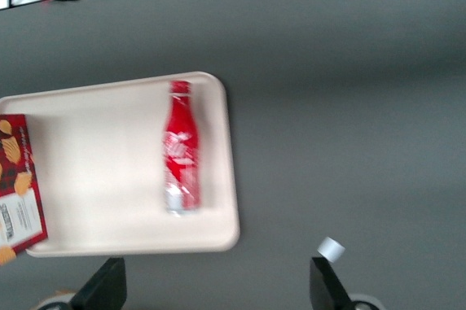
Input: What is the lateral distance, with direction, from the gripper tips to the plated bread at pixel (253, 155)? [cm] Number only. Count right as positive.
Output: plated bread not found
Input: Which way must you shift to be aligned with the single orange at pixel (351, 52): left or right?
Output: not found
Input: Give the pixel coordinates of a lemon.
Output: can't see any lemon
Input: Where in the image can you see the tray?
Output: (117, 189)
